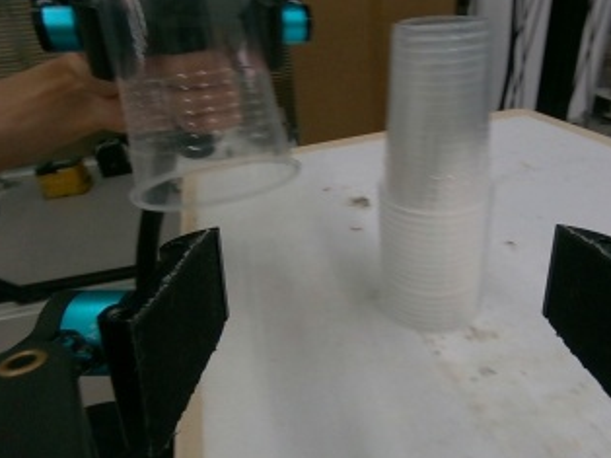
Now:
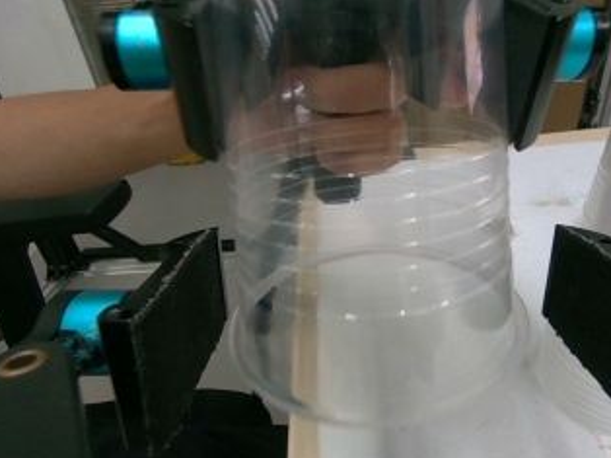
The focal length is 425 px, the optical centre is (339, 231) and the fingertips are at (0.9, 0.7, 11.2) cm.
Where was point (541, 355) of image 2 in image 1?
[383, 288]
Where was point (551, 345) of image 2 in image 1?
[390, 280]
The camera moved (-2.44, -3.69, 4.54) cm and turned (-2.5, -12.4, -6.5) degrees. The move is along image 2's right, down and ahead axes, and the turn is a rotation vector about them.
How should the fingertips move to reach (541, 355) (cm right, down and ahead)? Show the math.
Same point in image 1: (383, 288)
Lens distortion: small
Without the rotation = (383, 288) rotated by (2.5, 12.4, 6.5) degrees = (473, 282)
Parallax in y = 282 − 355 = -73 px
Pixels from centre = 282 − 231 = 51 px
Depth = (focal length × move down − pixels from centre × move ahead) / parallax = (425 × (-3.69) − 51 × 4.54) / (-73) = (-1568.25 − 231.54) / (-73) = -1799.79 / (-73) = 24.7 cm
Right of the camera ≈ 11.9 cm
Down from the camera ≈ 7.3 cm
From the fingertips = (right, down, depth) − fingertips = (11.9, 7.3, 24.7) − (0.9, 0.7, 11.2) = (11.0, 6.6, 13.5) cm
Between the fingers? no
